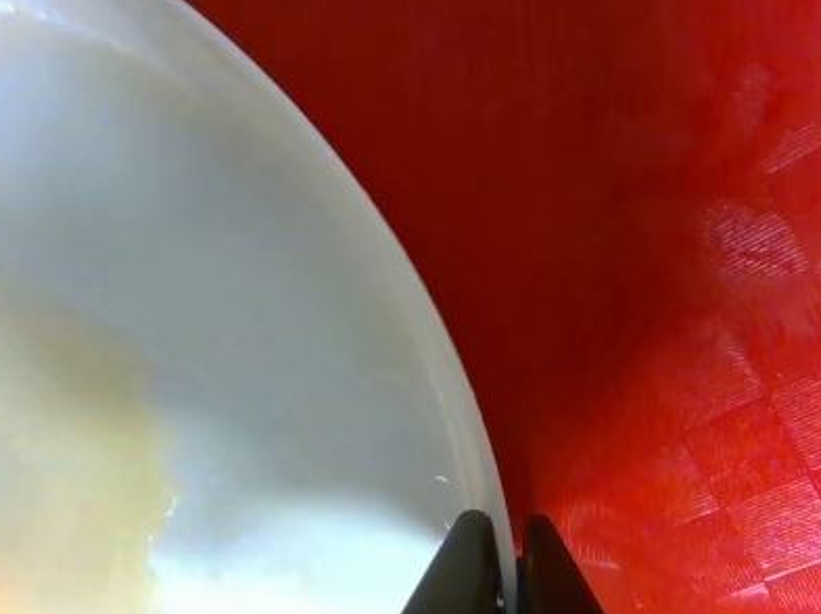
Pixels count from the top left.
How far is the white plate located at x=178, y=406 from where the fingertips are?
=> about 5.5 centimeters
